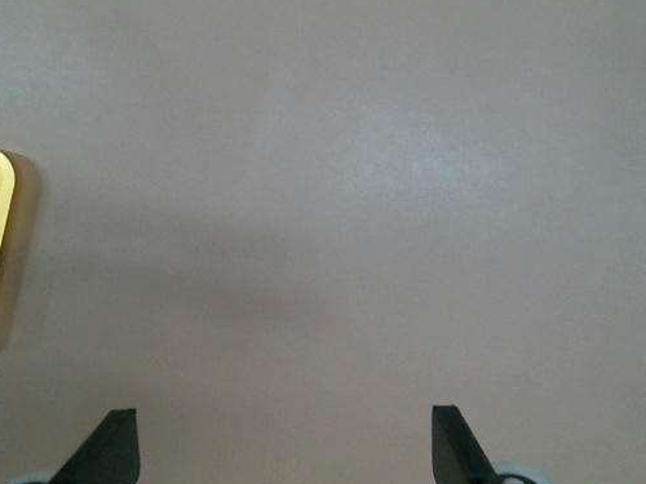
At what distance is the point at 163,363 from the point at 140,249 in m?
0.146

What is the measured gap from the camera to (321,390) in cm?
62.8

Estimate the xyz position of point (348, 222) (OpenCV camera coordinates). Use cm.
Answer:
(3.0, -2.4, 60.6)

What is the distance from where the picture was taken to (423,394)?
24.71 inches

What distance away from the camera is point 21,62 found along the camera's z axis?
58.6 cm

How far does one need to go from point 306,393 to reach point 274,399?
4.2cm

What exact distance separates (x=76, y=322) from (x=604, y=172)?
0.670m

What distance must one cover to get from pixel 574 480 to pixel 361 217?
434 mm

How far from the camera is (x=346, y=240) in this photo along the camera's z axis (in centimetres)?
60.8

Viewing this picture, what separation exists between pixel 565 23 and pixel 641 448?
0.533 meters

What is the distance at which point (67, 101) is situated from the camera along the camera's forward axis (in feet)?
1.940

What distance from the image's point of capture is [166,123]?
1.948 feet

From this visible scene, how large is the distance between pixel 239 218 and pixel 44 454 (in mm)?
400

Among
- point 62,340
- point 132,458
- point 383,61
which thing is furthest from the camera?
point 62,340

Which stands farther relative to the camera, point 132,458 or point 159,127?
point 159,127

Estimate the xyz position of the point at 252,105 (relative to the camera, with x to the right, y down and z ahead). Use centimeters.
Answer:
(-8.4, -16.3, 59.1)

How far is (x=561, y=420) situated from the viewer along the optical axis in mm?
630

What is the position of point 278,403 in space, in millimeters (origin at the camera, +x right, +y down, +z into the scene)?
(-56, 203, 630)

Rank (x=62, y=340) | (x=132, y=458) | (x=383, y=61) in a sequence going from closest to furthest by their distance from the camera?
(x=132, y=458)
(x=383, y=61)
(x=62, y=340)

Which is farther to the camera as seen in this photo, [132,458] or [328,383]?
[328,383]

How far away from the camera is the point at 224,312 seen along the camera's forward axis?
2.028 ft

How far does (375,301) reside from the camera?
2.020 ft
